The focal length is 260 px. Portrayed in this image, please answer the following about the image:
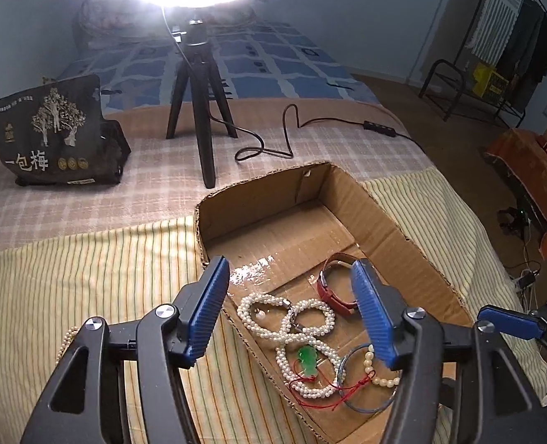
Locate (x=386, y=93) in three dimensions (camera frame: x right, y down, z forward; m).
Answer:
(0.783, -0.881, 1.483)

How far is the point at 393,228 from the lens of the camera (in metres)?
0.239

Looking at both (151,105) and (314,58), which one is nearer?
(151,105)

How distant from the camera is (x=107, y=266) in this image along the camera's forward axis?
0.228m

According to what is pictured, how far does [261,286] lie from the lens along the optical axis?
240mm

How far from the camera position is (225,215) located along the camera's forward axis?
0.813ft

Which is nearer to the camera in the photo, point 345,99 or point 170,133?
point 170,133

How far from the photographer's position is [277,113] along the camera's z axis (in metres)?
0.439

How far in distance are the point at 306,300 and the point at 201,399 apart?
0.454 feet

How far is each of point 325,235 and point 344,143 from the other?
203 mm

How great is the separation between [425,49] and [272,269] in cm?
220.5

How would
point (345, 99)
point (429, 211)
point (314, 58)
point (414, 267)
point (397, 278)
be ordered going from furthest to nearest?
point (314, 58) → point (345, 99) → point (429, 211) → point (397, 278) → point (414, 267)

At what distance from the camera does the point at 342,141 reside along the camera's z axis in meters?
0.411

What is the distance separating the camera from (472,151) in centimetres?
122.8

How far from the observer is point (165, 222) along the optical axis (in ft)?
0.869

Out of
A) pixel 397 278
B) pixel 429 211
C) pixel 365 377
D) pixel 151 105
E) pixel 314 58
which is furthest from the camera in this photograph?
pixel 314 58

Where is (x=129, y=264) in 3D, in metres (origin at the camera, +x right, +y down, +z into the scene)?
(-0.151, 0.047, 0.235)

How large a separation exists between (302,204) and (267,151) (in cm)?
11.1

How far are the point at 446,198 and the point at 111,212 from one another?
49.5cm

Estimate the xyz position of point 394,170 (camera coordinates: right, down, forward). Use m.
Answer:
(0.204, -0.084, 0.390)

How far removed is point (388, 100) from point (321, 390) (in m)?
1.693

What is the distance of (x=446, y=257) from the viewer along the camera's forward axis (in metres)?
0.291

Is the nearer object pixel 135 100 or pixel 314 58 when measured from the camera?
pixel 135 100
